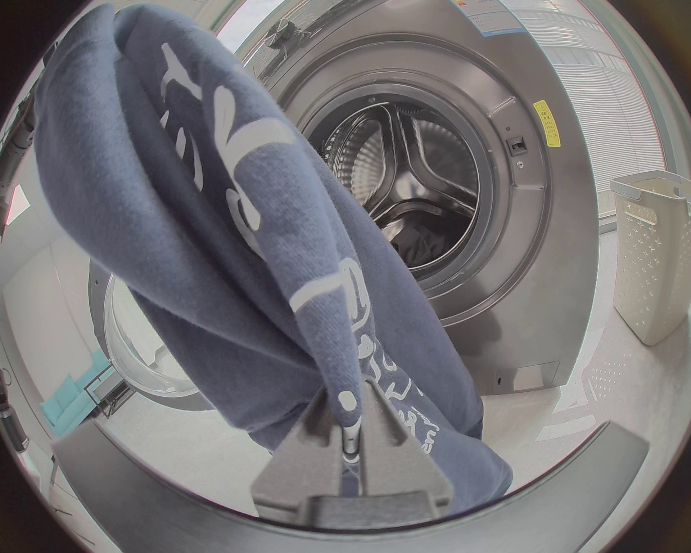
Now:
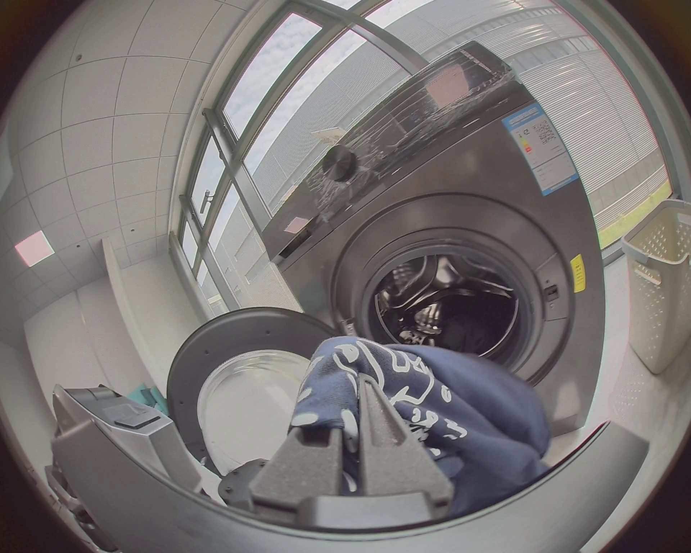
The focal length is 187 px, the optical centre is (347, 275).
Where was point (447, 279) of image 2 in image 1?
[409, 190]
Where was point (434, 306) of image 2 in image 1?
[393, 224]
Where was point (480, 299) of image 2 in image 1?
[445, 217]
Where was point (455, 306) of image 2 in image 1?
[415, 224]
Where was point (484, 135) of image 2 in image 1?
out of view
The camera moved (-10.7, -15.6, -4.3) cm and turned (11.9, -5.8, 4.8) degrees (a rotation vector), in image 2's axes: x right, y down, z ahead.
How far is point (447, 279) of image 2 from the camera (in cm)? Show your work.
Match in image 1: (409, 190)
Lens distortion: too large to triangulate
Estimated depth ≈ 53.2 cm
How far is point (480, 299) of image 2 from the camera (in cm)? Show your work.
Match in image 1: (445, 217)
Lens distortion: too large to triangulate
Estimated depth ≈ 48.9 cm
